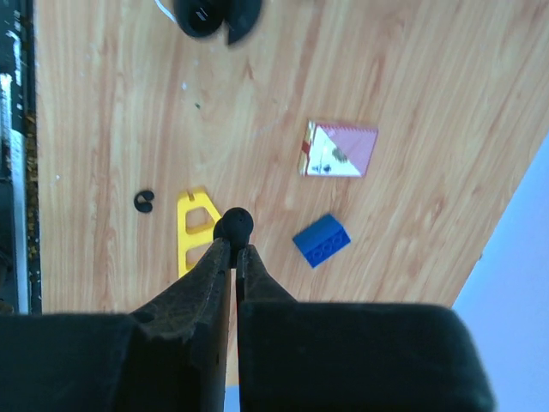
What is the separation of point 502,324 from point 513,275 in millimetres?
91

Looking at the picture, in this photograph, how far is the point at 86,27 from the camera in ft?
1.061

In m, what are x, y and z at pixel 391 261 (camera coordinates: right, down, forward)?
(0.191, 0.091, 0.617)

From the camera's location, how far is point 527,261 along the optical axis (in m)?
0.637

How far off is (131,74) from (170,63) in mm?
40

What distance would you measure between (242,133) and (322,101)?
10.3 centimetres

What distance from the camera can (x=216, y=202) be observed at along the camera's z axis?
1.490 feet

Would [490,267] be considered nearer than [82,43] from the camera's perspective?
No

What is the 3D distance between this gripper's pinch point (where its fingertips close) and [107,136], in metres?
0.289

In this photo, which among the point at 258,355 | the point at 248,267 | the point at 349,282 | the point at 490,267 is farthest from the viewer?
the point at 490,267

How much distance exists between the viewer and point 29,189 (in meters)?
0.371

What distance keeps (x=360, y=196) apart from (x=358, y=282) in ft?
0.535

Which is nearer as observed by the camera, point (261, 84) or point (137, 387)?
point (137, 387)

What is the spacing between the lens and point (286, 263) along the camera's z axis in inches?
21.26

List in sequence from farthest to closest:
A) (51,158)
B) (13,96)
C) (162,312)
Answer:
(51,158) > (13,96) > (162,312)

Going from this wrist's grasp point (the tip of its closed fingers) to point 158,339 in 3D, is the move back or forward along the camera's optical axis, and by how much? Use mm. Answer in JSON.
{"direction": "back", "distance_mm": 105}

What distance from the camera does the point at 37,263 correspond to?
0.409 m

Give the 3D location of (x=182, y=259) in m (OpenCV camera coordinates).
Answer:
(-0.116, 0.067, 0.456)

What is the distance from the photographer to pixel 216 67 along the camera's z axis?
0.381 m

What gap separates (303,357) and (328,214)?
1.626 ft

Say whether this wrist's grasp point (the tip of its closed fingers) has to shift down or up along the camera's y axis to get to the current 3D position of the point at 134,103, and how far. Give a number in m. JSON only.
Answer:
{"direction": "up", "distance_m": 0.122}

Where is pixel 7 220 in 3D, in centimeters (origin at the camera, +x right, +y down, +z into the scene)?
(-28.4, 1.5, 37.0)

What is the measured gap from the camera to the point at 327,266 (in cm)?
57.1

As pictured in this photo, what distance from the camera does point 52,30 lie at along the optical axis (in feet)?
1.034

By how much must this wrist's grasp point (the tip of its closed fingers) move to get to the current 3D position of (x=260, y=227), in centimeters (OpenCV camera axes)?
(-0.3, 1.2, 34.6)

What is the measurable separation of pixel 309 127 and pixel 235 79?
10.2cm
